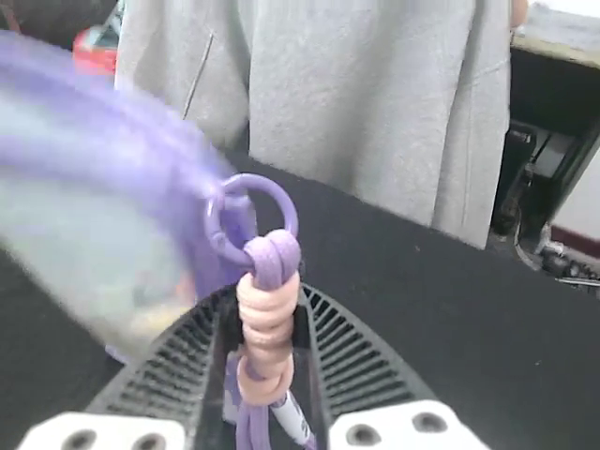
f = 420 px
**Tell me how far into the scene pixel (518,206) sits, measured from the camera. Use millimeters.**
1302 mm

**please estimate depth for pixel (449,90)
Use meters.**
0.454 m

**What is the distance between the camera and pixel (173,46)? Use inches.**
21.1 in

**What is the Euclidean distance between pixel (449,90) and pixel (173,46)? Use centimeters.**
33.7 cm

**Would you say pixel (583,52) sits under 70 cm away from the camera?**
no

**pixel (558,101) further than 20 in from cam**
yes

